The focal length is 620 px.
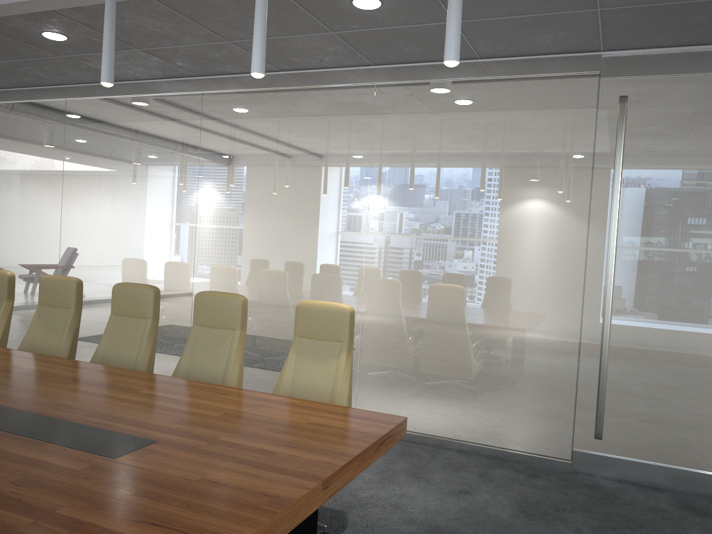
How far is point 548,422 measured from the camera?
527 cm

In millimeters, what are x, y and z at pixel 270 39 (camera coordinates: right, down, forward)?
(-722, -1931, 5229)

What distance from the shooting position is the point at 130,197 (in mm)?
7048

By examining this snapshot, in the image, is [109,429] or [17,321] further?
[17,321]

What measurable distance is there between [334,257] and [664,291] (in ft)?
9.56

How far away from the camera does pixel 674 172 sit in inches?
193

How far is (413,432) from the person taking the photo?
18.9 feet

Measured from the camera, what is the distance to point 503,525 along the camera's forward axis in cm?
411

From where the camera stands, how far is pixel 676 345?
16.1 ft

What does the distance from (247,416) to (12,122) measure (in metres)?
6.50

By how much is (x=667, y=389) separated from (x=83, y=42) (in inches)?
231

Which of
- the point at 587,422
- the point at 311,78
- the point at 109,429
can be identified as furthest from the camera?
the point at 311,78

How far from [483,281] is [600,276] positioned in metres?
0.97

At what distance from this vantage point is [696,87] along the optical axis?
4.84 m

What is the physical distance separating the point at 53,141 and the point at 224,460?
6.34 meters

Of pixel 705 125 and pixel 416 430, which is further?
pixel 416 430

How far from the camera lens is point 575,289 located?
5183 millimetres

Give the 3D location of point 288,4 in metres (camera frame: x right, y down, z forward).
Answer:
(-0.49, -1.89, 4.43)

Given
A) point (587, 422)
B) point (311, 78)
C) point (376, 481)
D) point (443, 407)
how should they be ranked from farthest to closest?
point (311, 78) > point (443, 407) > point (587, 422) > point (376, 481)

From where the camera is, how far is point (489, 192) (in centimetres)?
545

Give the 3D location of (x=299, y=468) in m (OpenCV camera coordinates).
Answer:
(-0.23, 0.81, 2.48)

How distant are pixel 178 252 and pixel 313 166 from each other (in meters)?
1.86

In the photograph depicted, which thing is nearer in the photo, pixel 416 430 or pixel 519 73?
pixel 519 73
